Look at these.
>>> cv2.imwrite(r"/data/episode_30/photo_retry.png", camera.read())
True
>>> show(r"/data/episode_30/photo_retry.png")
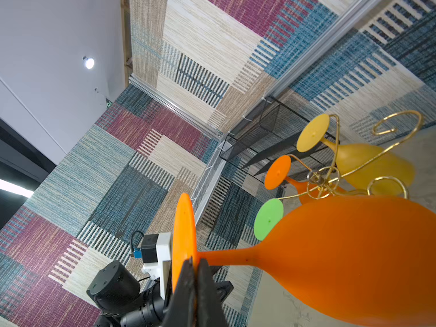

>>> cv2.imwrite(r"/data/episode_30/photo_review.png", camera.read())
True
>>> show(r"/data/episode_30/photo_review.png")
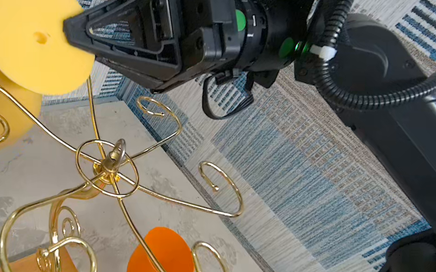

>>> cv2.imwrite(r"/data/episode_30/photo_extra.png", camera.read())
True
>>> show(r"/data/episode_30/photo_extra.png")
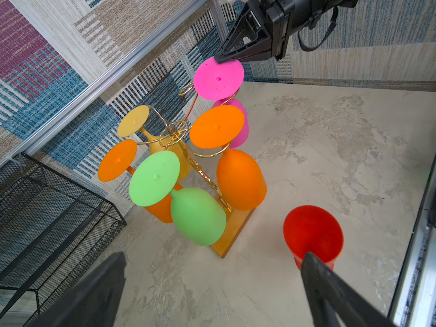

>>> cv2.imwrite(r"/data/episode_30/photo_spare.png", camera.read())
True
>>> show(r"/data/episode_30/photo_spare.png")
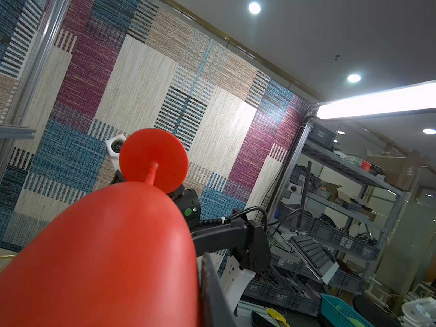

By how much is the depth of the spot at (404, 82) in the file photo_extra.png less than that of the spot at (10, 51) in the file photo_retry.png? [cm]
71.1 cm
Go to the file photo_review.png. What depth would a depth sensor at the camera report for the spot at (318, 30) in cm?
approx. 28.6 cm
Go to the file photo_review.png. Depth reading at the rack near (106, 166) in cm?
approx. 23.0 cm
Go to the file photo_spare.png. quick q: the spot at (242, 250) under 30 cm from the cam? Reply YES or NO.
NO
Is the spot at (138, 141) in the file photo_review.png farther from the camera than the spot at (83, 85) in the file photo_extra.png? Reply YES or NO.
YES
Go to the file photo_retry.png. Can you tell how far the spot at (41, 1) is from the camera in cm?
approx. 132.4 cm
